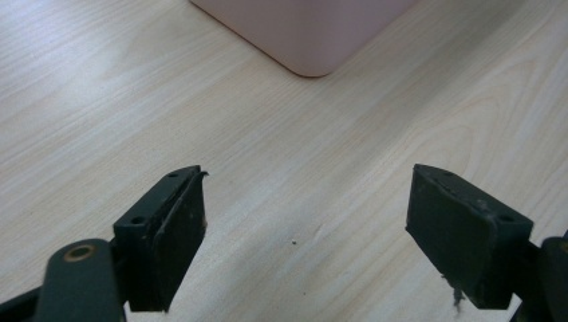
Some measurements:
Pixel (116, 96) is 0.0in above the table.
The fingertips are 1.2in off the table.
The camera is 5.2in above the table.
